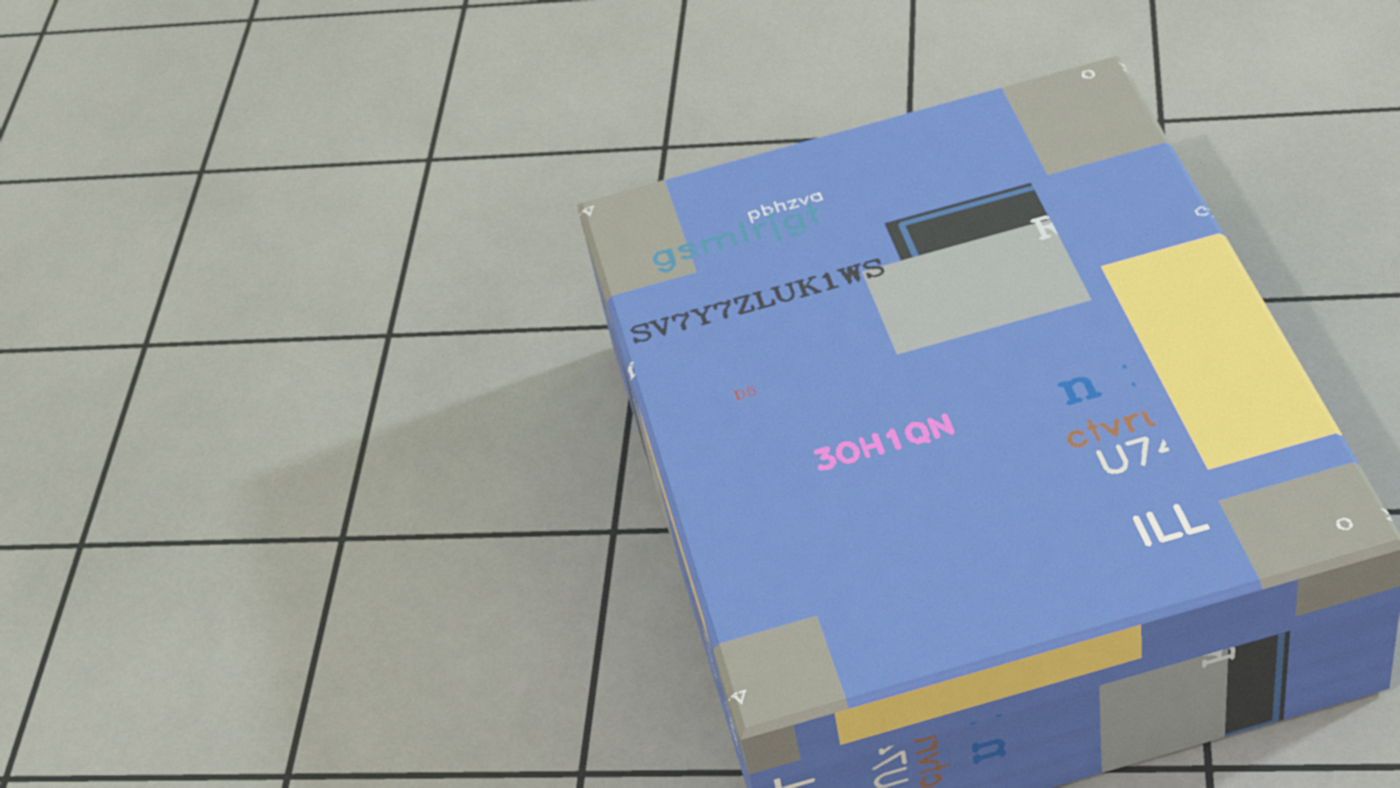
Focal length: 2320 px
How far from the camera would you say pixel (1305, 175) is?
0.323 metres
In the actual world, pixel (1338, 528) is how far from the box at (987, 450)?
0.039 metres
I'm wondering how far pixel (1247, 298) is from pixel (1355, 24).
0.089 metres
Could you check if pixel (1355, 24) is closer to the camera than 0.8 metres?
Yes
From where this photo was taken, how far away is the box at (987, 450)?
0.262 metres
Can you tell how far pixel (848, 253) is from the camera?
0.286 metres
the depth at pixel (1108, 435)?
0.261 metres
